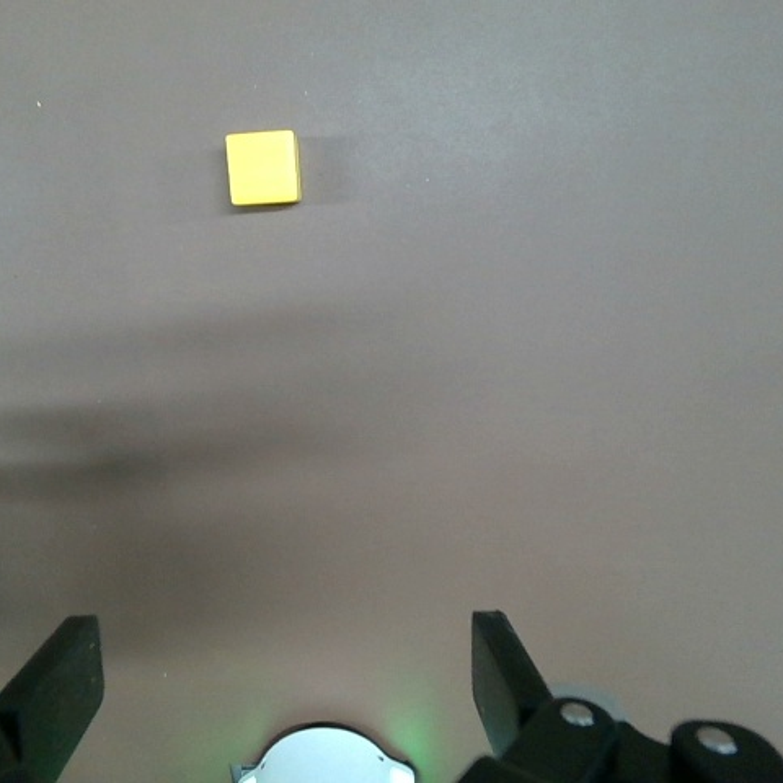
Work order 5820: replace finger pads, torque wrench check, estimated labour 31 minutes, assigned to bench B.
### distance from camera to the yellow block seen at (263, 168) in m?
0.470

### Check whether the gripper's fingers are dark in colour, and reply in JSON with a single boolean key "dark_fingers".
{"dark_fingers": true}

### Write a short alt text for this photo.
Yellow block on a grey surface below a gripper

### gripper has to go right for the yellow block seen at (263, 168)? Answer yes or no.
No

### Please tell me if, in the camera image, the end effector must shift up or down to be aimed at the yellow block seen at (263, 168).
up

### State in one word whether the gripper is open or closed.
Open

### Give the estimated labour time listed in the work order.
31 minutes

